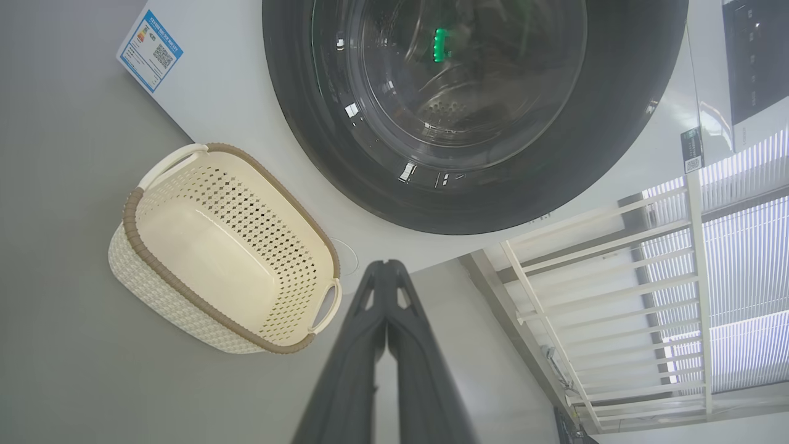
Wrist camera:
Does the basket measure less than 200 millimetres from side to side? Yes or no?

no

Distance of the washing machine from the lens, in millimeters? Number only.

442

